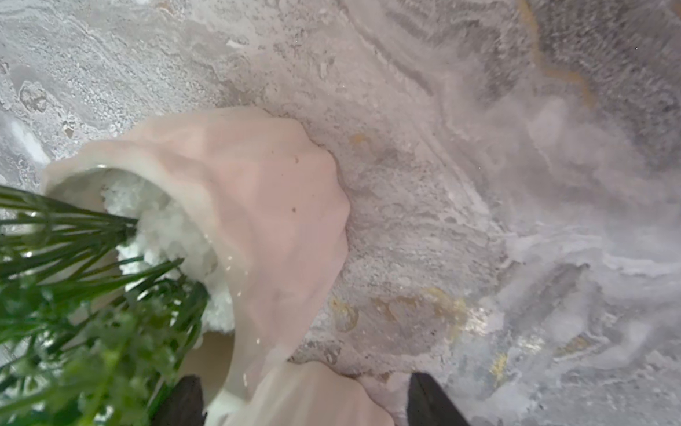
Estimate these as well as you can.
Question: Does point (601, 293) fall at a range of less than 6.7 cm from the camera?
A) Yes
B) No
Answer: B

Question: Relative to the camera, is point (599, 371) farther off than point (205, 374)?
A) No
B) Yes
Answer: B

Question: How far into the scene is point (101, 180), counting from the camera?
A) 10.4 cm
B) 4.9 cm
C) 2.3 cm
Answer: A

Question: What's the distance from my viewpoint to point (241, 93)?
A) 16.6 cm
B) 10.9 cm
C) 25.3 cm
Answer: A

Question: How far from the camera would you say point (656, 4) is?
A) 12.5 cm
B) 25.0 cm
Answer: A

